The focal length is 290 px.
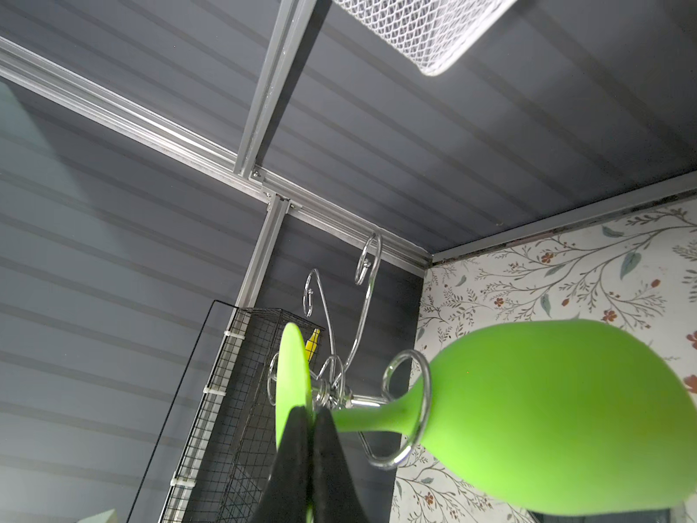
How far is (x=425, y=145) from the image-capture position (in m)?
0.437

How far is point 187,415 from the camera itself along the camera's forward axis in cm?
45.9

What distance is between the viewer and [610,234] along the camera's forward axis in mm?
424

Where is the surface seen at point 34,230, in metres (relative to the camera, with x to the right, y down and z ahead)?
(-0.496, -0.045, 0.400)

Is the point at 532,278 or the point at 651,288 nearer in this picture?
the point at 651,288

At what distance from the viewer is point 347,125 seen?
429 millimetres

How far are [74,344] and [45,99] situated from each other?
40.0 centimetres

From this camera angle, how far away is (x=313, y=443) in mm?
77

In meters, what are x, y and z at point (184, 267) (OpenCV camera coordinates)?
(-0.299, 0.010, 0.498)

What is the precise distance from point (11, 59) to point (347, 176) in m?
0.582

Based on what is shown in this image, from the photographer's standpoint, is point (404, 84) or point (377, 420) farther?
point (404, 84)

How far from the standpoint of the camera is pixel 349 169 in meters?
0.522

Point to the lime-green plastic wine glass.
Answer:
[542,408]

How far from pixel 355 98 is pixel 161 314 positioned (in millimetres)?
443

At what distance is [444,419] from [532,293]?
1.473 feet

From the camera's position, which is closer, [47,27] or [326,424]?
[326,424]

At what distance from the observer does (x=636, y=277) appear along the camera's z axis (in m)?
0.386

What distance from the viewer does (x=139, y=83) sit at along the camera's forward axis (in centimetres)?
43.2
